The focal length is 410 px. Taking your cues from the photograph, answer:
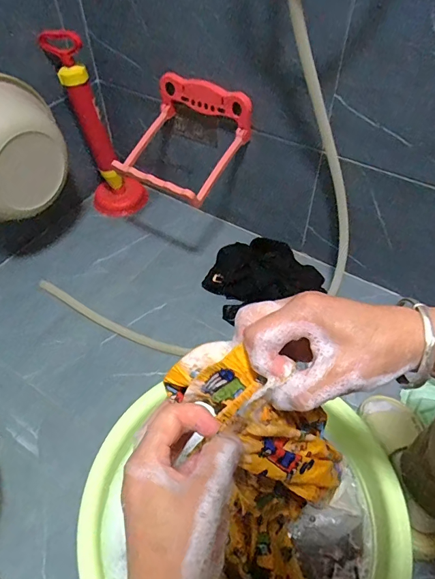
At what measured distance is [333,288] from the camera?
102.1 cm

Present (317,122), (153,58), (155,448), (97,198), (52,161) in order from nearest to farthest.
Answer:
(155,448)
(317,122)
(52,161)
(153,58)
(97,198)

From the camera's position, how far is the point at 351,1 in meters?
0.605

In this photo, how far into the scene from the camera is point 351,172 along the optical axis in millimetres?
808

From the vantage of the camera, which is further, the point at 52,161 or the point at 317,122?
the point at 52,161

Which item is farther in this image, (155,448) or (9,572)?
(9,572)

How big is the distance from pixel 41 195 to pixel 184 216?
1.250ft

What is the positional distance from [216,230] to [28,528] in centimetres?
75.5

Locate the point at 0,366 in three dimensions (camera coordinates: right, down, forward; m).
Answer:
(-0.447, 0.159, 0.841)

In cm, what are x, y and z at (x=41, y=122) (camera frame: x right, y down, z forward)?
(-35.4, -33.6, 82.1)

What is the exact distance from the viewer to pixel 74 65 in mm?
881

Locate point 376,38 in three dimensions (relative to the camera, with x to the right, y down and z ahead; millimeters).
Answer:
(249, -395, 642)

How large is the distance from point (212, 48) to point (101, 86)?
1.231ft

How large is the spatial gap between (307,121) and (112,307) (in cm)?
56.1

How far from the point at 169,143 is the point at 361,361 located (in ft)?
2.888

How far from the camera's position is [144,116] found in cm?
108.1

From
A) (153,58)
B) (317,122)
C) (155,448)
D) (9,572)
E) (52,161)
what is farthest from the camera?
(153,58)

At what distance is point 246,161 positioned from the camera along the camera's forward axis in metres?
0.952

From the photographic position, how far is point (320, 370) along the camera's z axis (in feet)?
0.844

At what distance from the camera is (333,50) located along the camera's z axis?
661mm

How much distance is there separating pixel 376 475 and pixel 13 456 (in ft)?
1.996

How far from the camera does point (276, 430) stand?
11.09 inches

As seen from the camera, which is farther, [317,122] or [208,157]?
[208,157]
